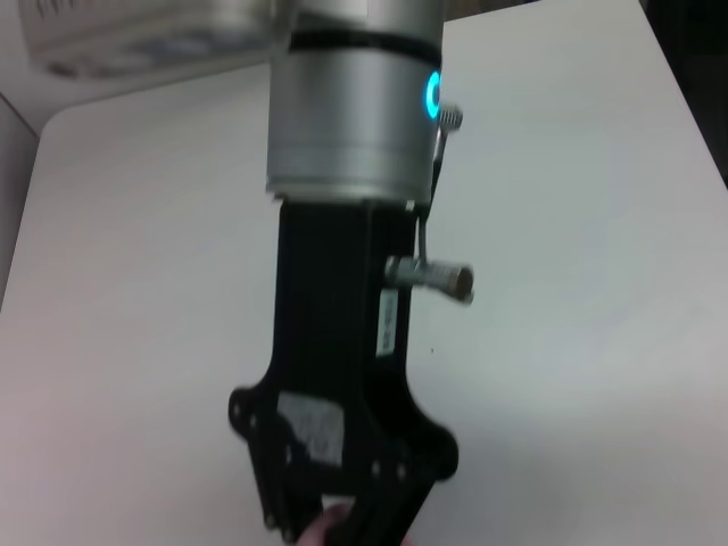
Operator: what depth is pixel (516, 112) at
A. 56 centimetres
B. 35 centimetres
C. 14 centimetres
D. 22 centimetres
Robot: A
Operator: Is the distance from the camera to pixel (173, 176) greater than the distance to pixel (524, 347)?
A. No
B. Yes
Robot: B
Operator: Camera-to-pixel (42, 250) range?
A. 58 centimetres
B. 29 centimetres
C. 116 centimetres
Robot: A
Operator: Who's farther from the camera here, pixel (215, 82) or pixel (160, 338)?
A. pixel (160, 338)
B. pixel (215, 82)
Robot: B
Operator: Camera distance of pixel (546, 59)?
A. 102 centimetres
B. 316 centimetres
C. 179 centimetres
D. 58 centimetres
Robot: D
